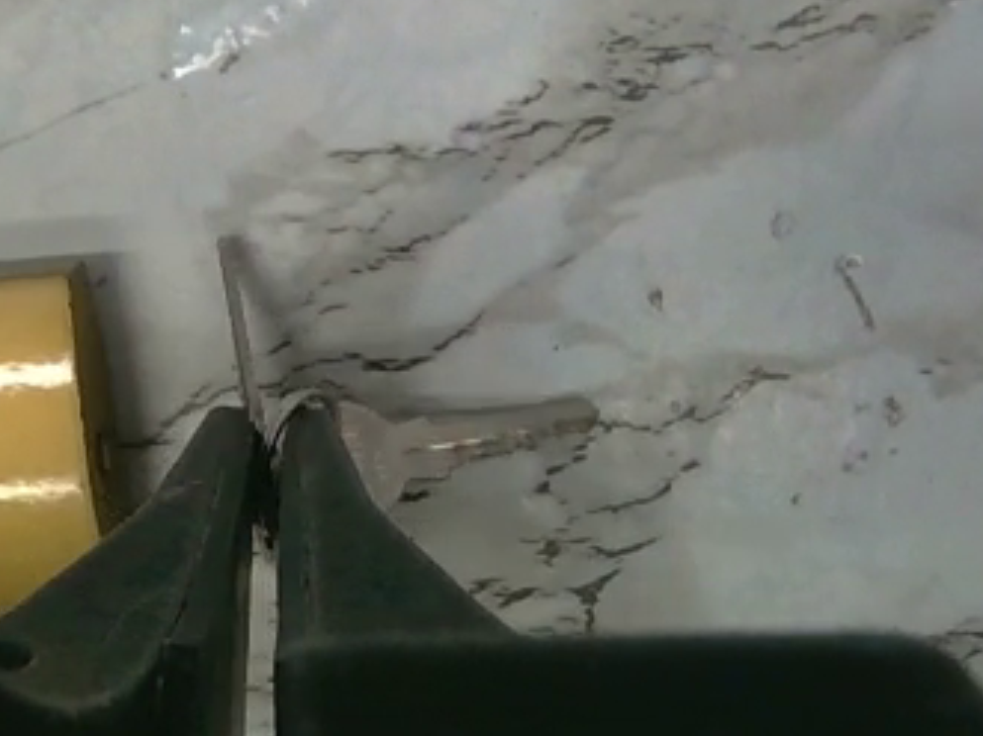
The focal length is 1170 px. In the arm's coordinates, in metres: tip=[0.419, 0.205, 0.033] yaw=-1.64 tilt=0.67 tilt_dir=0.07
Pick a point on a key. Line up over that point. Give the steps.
Key: pixel (396, 449)
Where the gripper would land: (292, 400)
Error right in the image ≈ 0.015 m
Error up in the image ≈ -0.007 m
Image right, in the arm's axes = (cos(yaw), sin(yaw)) = (cos(-1.64), sin(-1.64)) = (-0.069, -0.998)
Image up, in the arm's axes = (-sin(yaw), cos(yaw)) = (0.998, -0.069)
Move = error right × image right + error up × image up = 0.015 × (-0.069, -0.998) + (-0.007) × (0.998, -0.069) = (-0.008, -0.014) m
New position = tip + move = (0.419, 0.205) + (-0.008, -0.014) = (0.411, 0.191) m
Length of the move = √((-0.008)² + (-0.014)²) = 0.016 m
Already lined up (within 0.02 m)? 0.016 < 0.02, so yes
